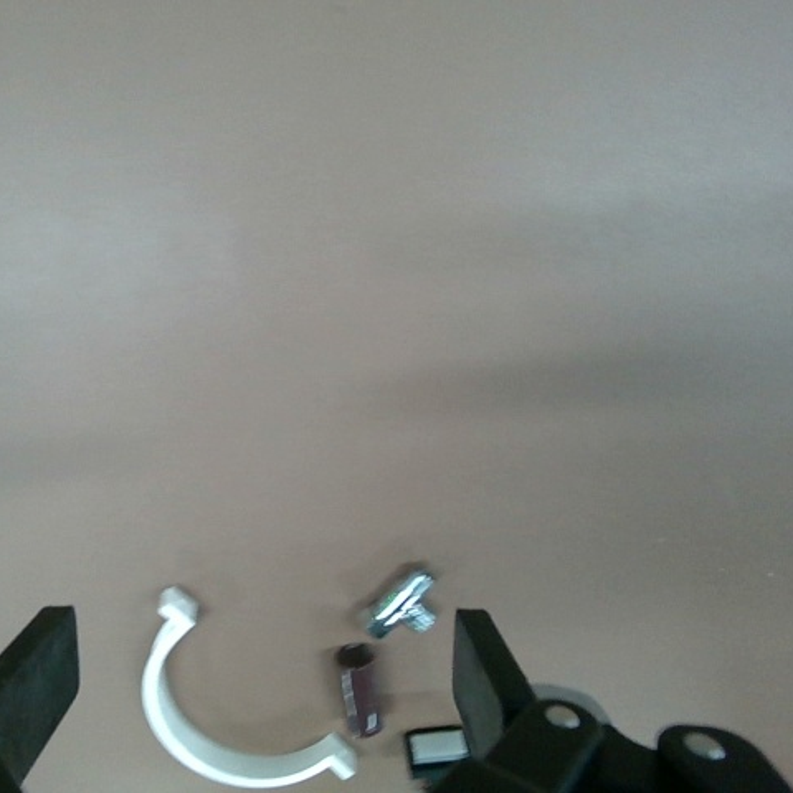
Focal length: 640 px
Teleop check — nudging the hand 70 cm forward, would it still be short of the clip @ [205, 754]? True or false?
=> False.
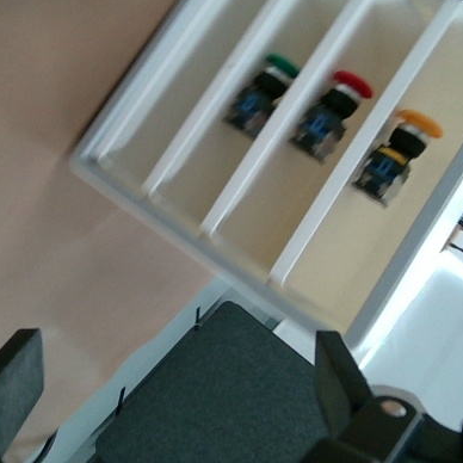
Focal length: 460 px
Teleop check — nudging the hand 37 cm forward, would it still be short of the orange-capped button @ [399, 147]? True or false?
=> False.
